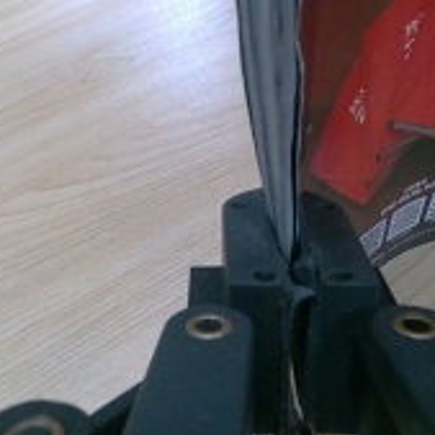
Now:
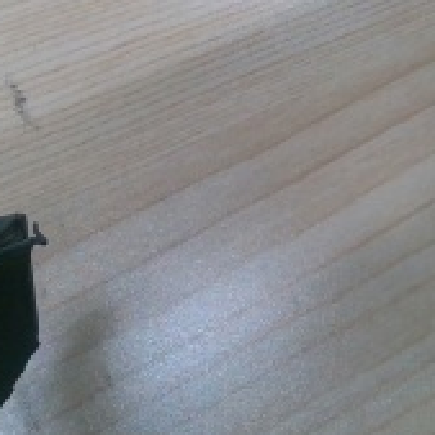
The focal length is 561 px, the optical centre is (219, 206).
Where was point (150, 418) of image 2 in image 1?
out of view
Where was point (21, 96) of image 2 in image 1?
out of view
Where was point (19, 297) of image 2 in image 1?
on the gripper
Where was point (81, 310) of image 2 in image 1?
out of view
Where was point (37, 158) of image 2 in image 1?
out of view
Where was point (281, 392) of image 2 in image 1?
out of view
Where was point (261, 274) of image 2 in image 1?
out of view
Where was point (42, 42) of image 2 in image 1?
out of view
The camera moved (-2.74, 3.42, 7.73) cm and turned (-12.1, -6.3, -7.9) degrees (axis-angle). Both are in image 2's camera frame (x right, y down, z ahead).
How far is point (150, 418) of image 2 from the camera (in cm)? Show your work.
Same point in image 1: out of view, so can't triangulate
Estimated depth ≈ 11.0 cm
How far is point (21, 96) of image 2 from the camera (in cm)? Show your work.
Same point in image 1: out of view, so can't triangulate
Estimated depth ≈ 14.1 cm
